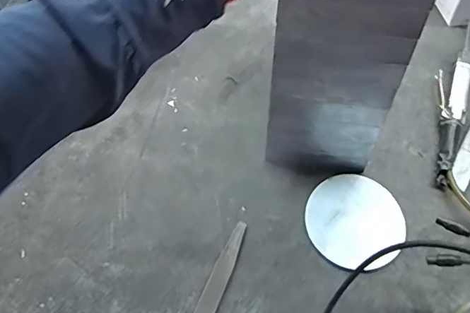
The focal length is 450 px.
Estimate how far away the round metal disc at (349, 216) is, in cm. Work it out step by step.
Endpoints: (310, 240), (392, 194)
True span ≈ 11.3 cm
Span in pixels = √((392 - 310)² + (240 - 194)²) = 94 px
Depth = focal length × true span / span in pixels = 450 × 11.3 / 94 = 54.1 cm
